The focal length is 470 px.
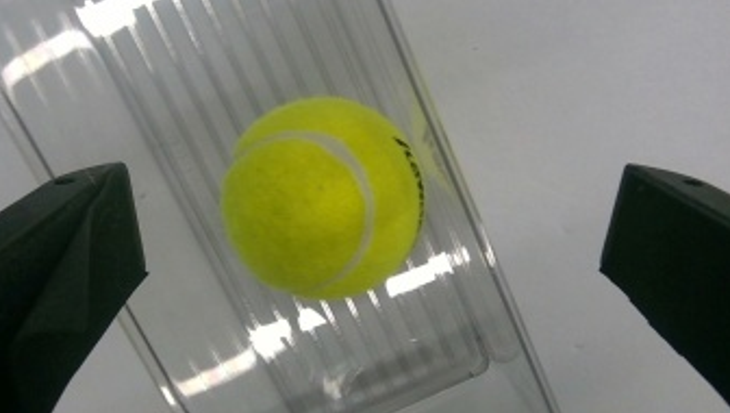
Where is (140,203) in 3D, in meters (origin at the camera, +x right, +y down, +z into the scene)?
(-0.093, -0.001, 0.191)

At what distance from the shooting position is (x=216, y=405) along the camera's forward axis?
20.8cm

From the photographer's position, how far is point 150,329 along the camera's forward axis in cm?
20.0

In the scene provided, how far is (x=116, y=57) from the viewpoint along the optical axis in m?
0.181

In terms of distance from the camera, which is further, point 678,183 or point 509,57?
point 509,57

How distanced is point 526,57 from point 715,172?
99mm

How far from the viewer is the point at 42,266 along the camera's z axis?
0.202 feet

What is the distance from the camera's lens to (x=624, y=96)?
0.654 feet

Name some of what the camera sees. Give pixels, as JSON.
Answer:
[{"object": "clear plastic tray", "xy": [218, 46]}]

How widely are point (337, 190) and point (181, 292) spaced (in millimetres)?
106

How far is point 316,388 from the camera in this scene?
0.211 meters

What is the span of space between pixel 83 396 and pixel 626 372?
0.247 m

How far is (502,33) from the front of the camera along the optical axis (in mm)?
191

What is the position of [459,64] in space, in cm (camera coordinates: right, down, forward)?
(3.8, -5.8, 19.2)

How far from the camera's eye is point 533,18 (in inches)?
7.53

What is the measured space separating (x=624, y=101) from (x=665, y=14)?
37mm

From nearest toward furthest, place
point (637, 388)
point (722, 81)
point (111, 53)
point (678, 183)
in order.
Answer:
point (678, 183)
point (111, 53)
point (722, 81)
point (637, 388)
